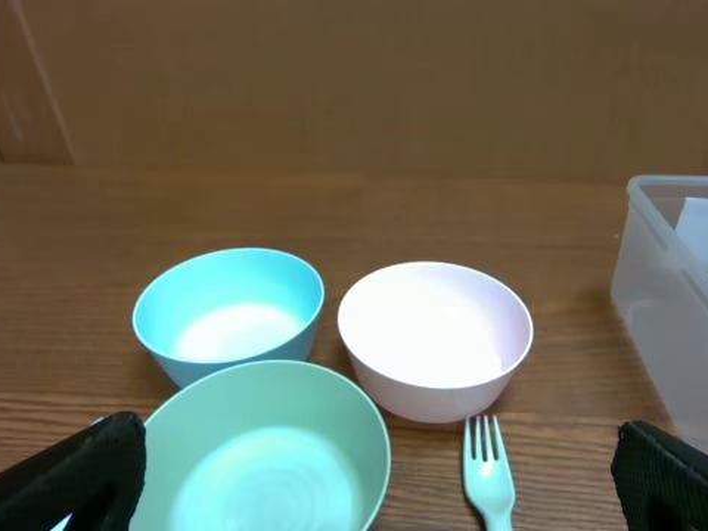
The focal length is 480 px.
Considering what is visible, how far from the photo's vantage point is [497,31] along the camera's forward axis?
49.5 cm

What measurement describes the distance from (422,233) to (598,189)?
24.3 centimetres

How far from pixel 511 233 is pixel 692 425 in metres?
0.251

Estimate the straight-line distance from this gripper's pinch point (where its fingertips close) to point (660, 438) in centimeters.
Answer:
5.1

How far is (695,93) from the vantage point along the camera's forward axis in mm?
504

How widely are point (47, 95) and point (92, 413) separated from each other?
466 millimetres

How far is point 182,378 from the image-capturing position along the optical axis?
0.921 ft

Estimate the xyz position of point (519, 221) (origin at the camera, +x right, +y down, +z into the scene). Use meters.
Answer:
(0.173, -0.045, 0.490)

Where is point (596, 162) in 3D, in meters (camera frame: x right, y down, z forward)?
(0.293, -0.124, 0.559)

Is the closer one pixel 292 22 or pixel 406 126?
pixel 292 22

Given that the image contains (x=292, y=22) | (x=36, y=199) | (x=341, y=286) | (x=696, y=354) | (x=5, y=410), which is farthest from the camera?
(x=36, y=199)

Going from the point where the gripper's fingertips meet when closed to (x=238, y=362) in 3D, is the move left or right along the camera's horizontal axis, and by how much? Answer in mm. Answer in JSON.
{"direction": "left", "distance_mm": 68}

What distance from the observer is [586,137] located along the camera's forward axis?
545mm

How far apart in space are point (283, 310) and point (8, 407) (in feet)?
0.586

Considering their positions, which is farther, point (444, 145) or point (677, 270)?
point (444, 145)

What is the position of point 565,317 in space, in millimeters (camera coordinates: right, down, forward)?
(164, 41, 361)

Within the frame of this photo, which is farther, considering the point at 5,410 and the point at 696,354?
the point at 5,410

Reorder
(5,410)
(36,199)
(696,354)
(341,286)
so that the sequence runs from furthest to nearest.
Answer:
1. (36,199)
2. (341,286)
3. (5,410)
4. (696,354)

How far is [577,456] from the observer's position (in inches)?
10.21

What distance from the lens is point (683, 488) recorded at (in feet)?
0.233

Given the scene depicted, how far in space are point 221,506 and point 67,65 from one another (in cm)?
54.9

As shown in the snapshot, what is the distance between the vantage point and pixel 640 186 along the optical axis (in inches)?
12.79

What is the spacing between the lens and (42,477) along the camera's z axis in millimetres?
70

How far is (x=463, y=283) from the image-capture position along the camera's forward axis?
33.3 cm

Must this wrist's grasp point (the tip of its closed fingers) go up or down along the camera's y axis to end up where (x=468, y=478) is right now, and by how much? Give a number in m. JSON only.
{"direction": "down", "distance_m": 0.077}

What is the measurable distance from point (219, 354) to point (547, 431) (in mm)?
219

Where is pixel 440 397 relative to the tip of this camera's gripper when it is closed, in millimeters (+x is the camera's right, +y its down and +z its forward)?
(41, 36, 156)
